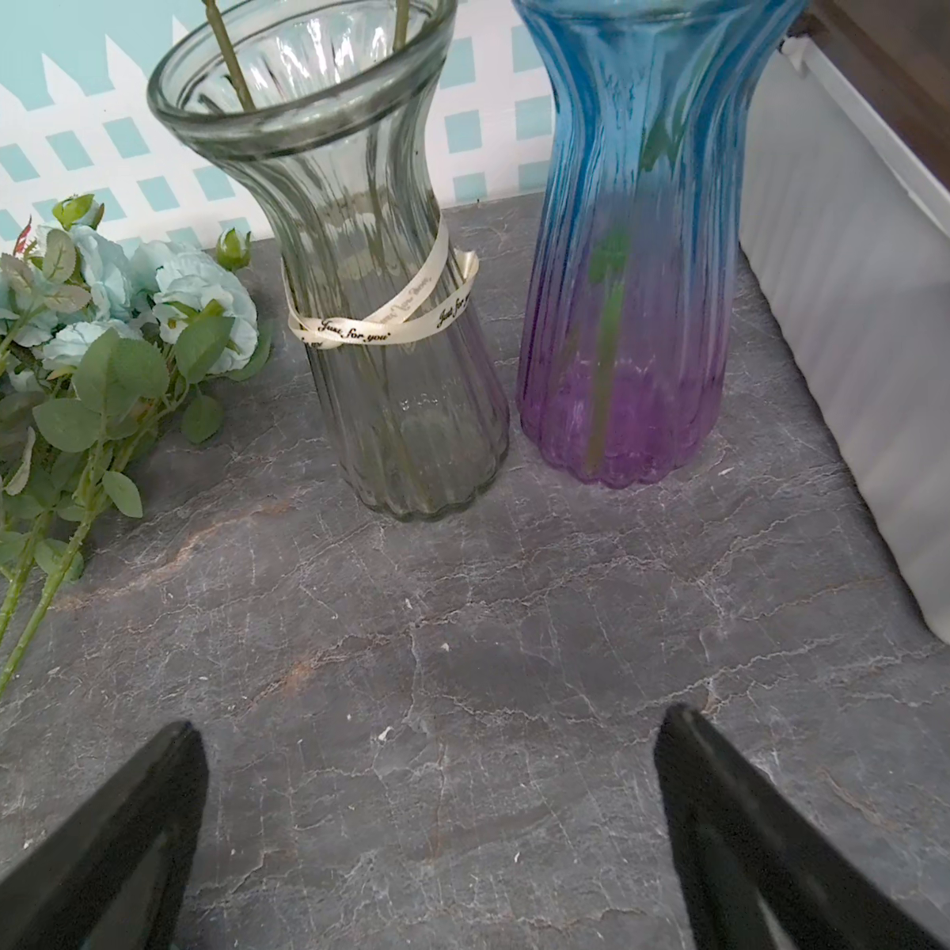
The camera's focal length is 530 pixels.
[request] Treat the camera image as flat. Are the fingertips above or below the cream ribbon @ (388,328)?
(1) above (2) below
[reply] 2
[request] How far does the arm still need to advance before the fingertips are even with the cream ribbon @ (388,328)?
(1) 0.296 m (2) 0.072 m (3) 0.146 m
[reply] 3
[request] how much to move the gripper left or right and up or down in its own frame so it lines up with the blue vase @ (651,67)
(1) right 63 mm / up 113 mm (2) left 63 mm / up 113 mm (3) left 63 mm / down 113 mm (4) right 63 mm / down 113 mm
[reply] 1
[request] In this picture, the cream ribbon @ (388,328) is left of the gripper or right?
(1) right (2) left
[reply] 2
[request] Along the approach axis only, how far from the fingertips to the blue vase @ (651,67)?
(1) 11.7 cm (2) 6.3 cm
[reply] 1
